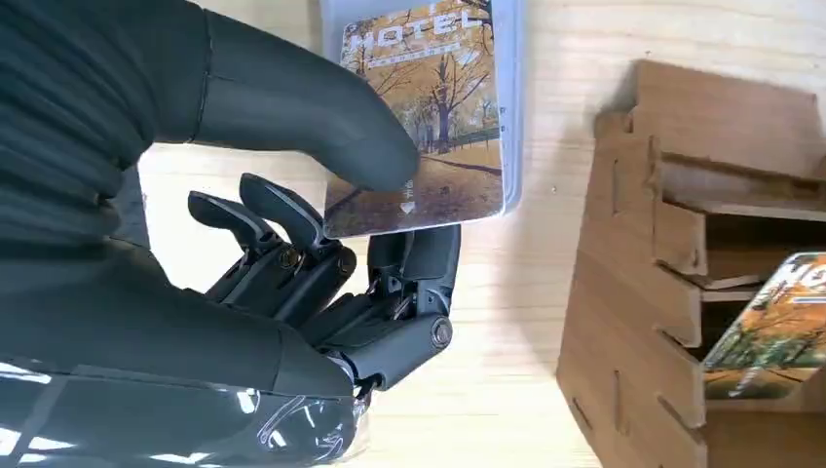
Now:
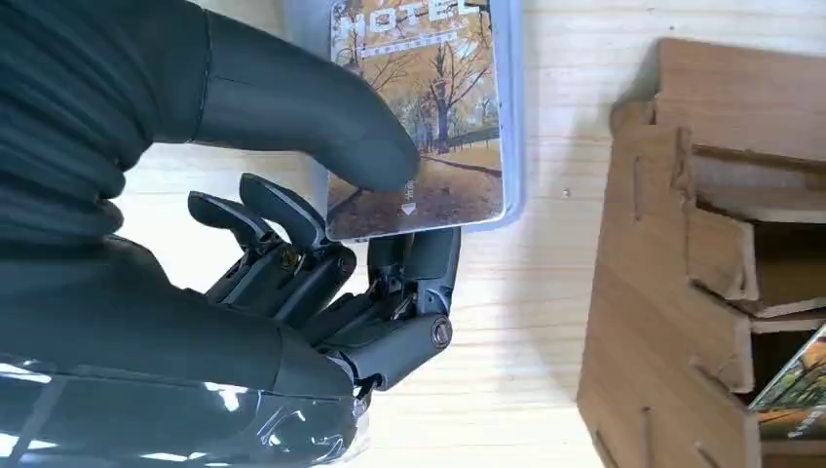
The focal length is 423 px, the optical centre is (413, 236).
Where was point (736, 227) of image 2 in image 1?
[692, 217]
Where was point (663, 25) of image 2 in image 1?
[641, 50]
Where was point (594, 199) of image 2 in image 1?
[578, 195]
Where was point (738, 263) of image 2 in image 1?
[693, 246]
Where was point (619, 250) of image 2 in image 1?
[598, 239]
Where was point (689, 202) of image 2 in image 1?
[656, 197]
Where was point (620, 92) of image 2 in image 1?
[603, 103]
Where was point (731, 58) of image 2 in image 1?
[694, 81]
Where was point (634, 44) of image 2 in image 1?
[616, 63]
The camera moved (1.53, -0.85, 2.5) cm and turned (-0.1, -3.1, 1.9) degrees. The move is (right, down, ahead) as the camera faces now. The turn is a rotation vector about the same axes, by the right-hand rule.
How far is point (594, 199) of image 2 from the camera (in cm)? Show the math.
In image 1: (578, 195)
Lens distortion: small
Corrected for the turn = (578, 195) rotated by (0.1, 3.1, -1.9) degrees = (603, 187)
Disparity in y = 187 - 199 = -12 px
Pixels from centre = 187 - 236 = -49 px
Depth = (focal length · move down - pixels from centre · move ahead) / disparity = (423 · (-0.85) - (-49) · 2.5) / (-12) = (-359.55 - (-122.5)) / (-12) = -237.05 / (-12) = 19.8 cm
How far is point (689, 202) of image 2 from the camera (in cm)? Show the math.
In image 1: (656, 197)
Lens distortion: small
Corrected for the turn = (656, 197) rotated by (0.1, 3.1, -1.9) degrees = (686, 186)
Disparity in y = 186 - 202 = -16 px
Pixels from centre = 186 - 236 = -50 px
Depth = (focal length · move down - pixels from centre · move ahead) / disparity = (423 · (-0.85) - (-50) · 2.5) / (-16) = (-359.55 - (-125)) / (-16) = -234.55 / (-16) = 14.7 cm
